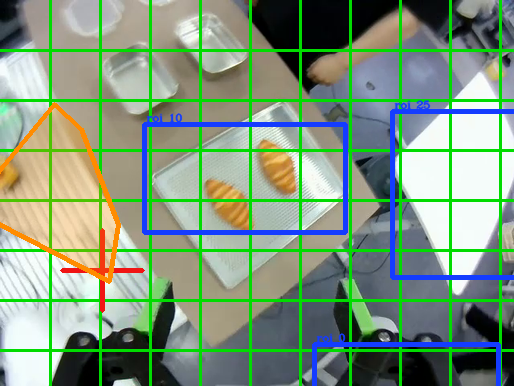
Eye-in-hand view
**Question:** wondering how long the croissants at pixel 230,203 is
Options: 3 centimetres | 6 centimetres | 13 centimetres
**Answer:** 13 centimetres

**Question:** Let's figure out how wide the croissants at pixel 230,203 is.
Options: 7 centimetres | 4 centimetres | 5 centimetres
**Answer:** 7 centimetres

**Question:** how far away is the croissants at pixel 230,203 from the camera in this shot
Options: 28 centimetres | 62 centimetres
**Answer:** 62 centimetres

